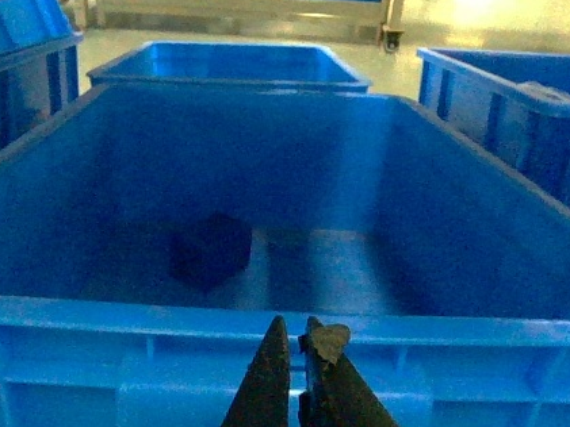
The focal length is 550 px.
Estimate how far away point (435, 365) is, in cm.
18.6
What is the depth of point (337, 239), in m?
0.60
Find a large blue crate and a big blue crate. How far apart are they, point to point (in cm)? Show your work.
Large blue crate: at (222, 61), depth: about 98.5 cm
Big blue crate: at (485, 93), depth: about 71.7 cm
Difference across the image: about 37.8 cm
Depth difference = 98.5 - 71.7 = 26.8 cm
Straight-line distance = sqrt(difference across the image^2 + depth difference^2) = sqrt(37.8^2 + 26.8^2) = 46.3 cm
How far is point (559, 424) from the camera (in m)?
0.20
